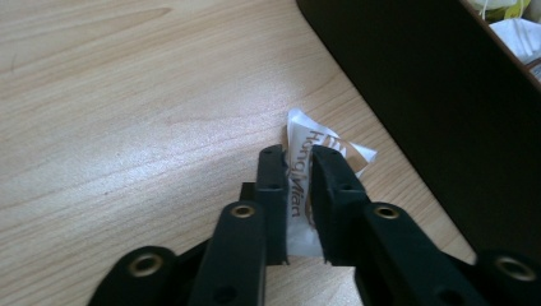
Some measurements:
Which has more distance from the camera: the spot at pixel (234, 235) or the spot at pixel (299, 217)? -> The spot at pixel (299, 217)
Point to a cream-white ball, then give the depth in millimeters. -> Cream-white ball not found
